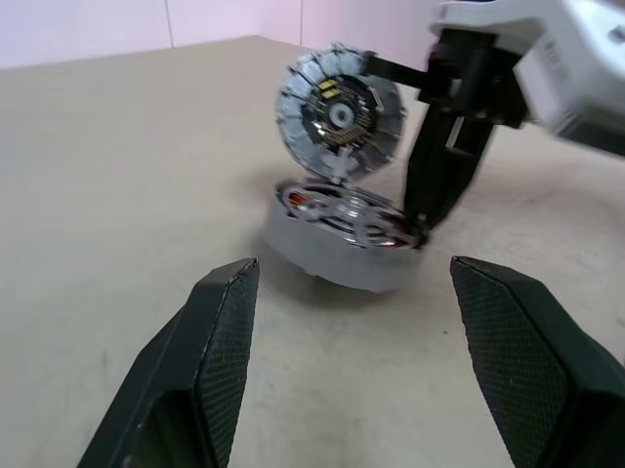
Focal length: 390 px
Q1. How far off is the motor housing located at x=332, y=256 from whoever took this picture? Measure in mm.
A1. Somewhere near 189 mm.

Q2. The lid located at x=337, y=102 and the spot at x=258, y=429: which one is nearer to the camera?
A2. The spot at x=258, y=429 is closer.

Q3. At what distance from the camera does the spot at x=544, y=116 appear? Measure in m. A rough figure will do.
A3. It's 0.12 m away.

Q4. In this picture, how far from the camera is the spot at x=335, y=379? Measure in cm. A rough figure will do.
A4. Depth: 17 cm.

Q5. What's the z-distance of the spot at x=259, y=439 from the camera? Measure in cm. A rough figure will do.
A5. 15 cm or so.

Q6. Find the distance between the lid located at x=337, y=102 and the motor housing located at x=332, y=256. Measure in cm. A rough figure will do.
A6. 9 cm or so.

